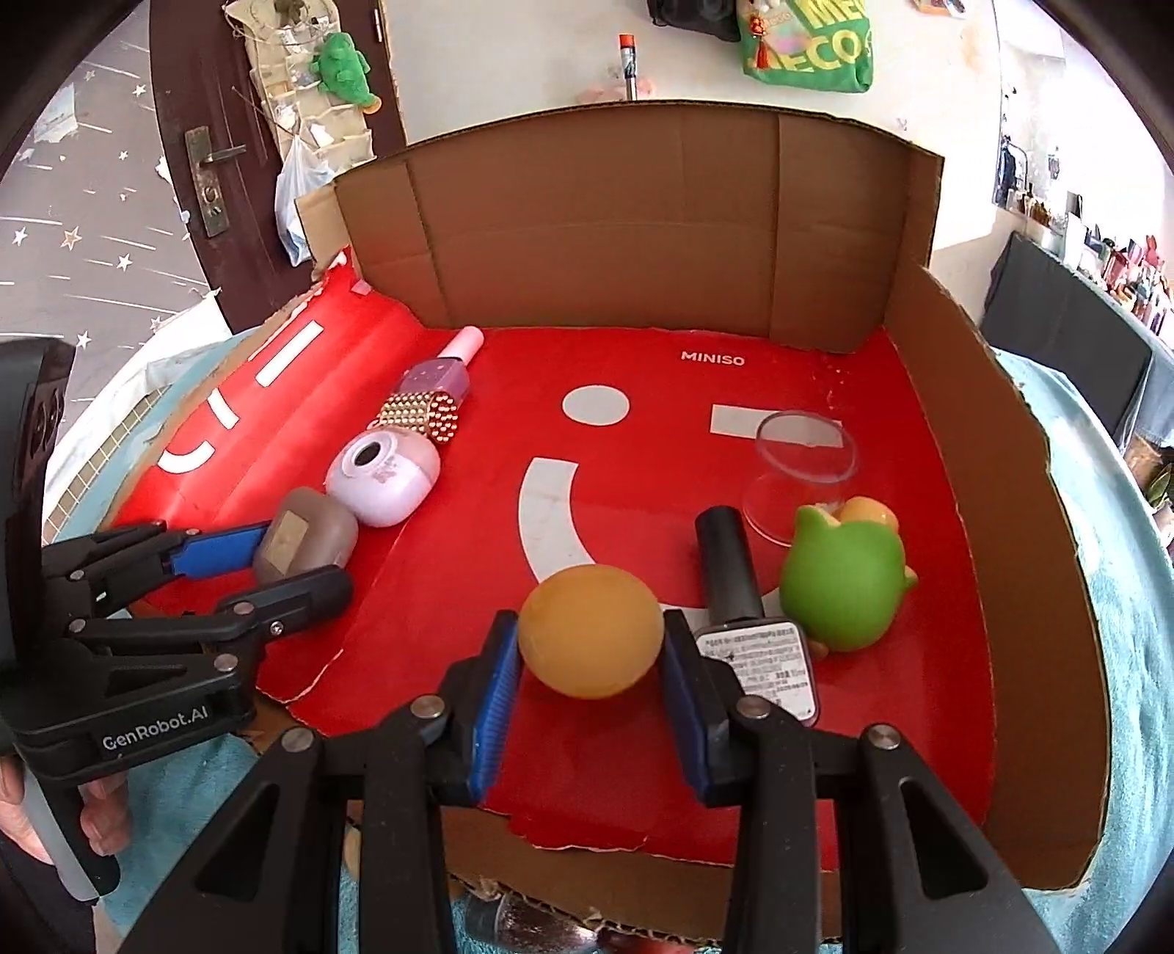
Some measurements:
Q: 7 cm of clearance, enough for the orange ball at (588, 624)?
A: Yes
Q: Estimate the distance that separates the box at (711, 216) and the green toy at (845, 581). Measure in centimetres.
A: Approximately 19.0 cm
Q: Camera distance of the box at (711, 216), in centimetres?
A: Approximately 19.1 cm
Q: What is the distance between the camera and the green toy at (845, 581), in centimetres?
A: Approximately 11.0 cm
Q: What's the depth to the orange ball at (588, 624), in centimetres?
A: Approximately 10.7 cm
